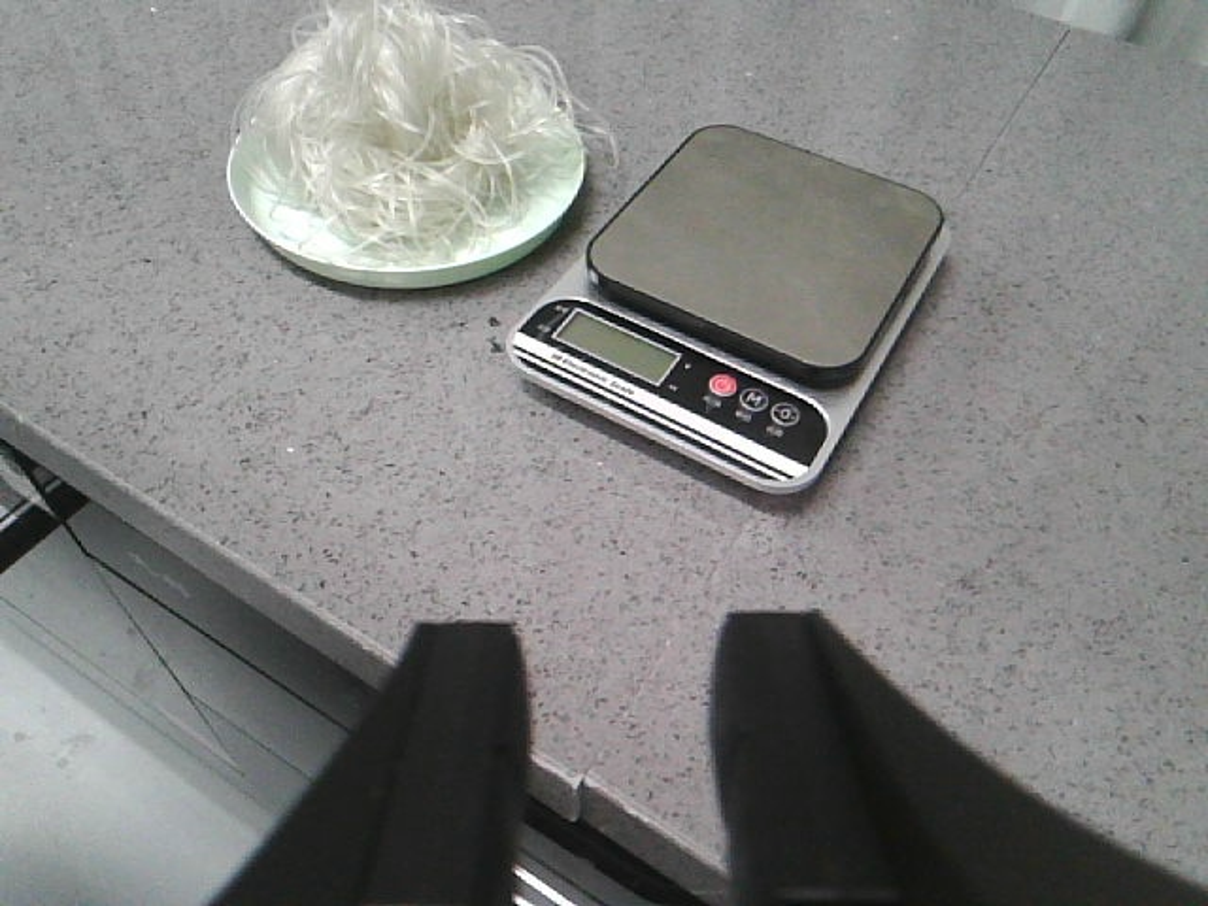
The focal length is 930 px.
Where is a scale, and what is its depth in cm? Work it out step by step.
Position in the image: (727, 321)
Opposite edges: (606, 226), (880, 363)
Size in pixels = √((880 - 606)² + (363 - 226)²) = 306 px
True size ≈ 14.0 cm
Depth = focal length × true size / size in pixels = 930 × 14.0 / 306 = 42.5 cm
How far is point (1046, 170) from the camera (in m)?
0.549
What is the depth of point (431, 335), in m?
0.438
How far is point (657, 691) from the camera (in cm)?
33.1
